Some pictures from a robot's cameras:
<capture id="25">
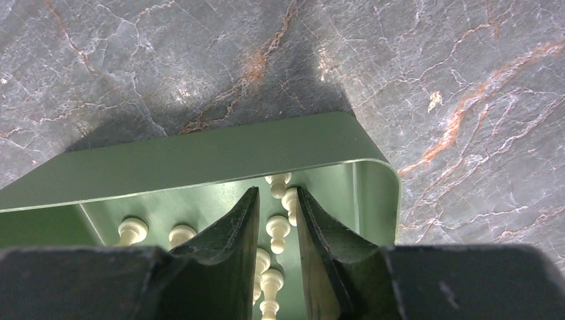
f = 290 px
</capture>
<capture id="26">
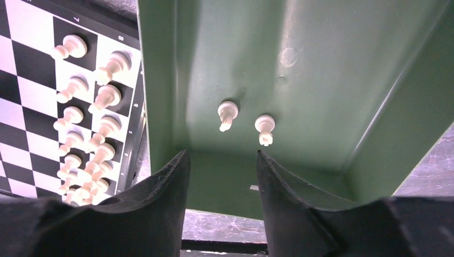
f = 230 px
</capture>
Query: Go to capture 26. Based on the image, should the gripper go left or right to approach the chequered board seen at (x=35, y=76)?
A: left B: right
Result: A
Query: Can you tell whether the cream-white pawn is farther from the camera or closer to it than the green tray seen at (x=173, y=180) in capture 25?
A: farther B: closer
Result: A
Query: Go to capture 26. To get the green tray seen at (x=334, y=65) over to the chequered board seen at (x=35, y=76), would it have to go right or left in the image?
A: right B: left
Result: B
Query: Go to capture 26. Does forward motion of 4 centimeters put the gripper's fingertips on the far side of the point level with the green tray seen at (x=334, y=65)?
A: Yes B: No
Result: B
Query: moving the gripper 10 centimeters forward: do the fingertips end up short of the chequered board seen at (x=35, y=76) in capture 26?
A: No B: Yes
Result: A
